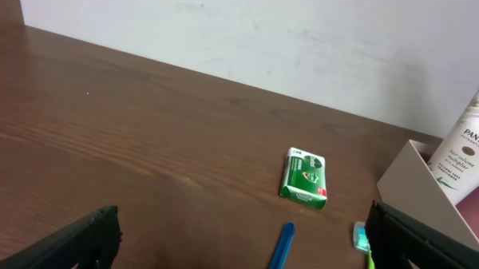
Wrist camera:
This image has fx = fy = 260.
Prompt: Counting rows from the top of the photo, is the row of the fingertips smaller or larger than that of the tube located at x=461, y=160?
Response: Larger

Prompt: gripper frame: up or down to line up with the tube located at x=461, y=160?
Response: Down

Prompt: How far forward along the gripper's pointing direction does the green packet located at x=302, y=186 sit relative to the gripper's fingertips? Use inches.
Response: About 7.6 inches

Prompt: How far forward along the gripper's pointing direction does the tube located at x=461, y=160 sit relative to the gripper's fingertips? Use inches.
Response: About 6.9 inches

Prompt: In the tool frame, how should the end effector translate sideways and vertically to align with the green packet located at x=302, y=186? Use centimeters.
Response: Right: 8.3 centimeters, down: 14.3 centimeters

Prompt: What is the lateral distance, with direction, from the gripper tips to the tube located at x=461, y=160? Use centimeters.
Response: Right: 25.6 centimeters

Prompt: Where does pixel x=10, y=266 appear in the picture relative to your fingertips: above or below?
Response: Below

